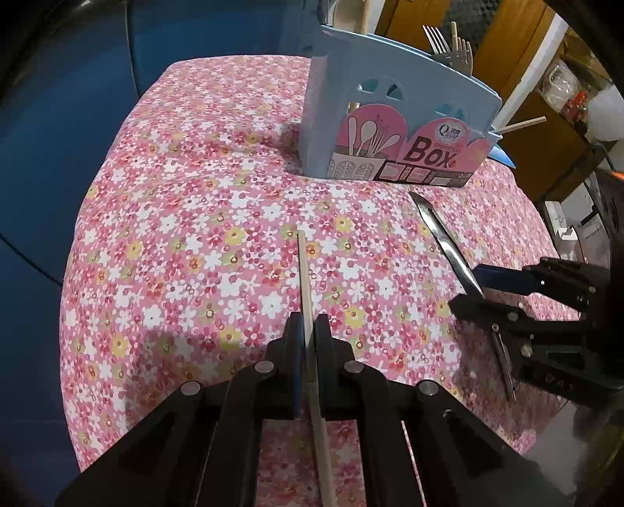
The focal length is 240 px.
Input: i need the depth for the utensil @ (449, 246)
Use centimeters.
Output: 16.5 cm
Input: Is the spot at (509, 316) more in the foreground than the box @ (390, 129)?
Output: Yes
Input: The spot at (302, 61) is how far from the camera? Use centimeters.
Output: 30.7 cm
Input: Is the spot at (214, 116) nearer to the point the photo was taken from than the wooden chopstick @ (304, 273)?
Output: No
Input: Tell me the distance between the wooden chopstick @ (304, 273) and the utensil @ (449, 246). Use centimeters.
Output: 11.6 cm
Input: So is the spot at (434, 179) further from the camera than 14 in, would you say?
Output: No
